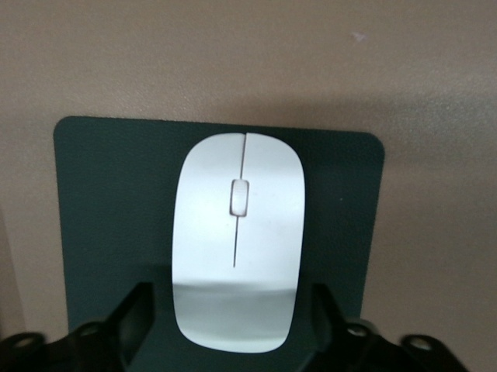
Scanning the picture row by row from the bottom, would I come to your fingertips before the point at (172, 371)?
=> No.
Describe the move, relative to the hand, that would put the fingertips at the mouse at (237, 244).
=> To get to the mouse at (237, 244): 0.2 inches right, 1.6 inches up and 1.1 inches back.
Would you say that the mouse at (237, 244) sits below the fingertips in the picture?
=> No.
